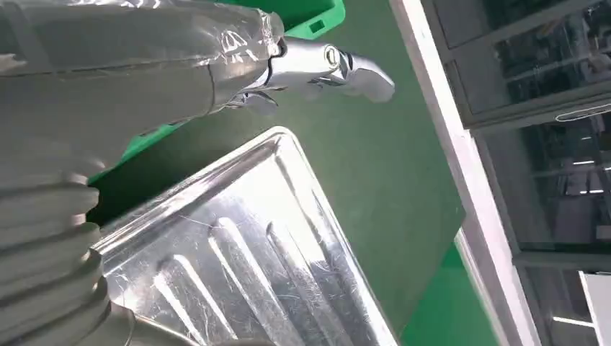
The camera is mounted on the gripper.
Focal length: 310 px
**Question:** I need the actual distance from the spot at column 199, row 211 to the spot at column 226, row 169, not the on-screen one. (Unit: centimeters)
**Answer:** 3.6 cm

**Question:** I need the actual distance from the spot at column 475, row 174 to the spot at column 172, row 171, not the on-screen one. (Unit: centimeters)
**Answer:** 241.5 cm

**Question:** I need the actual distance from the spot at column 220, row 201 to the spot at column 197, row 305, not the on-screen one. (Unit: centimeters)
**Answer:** 7.4 cm

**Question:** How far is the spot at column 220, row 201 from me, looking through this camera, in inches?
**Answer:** 9.0 in

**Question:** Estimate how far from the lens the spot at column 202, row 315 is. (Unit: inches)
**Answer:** 8.5 in

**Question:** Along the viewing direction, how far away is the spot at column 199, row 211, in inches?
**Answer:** 8.6 in

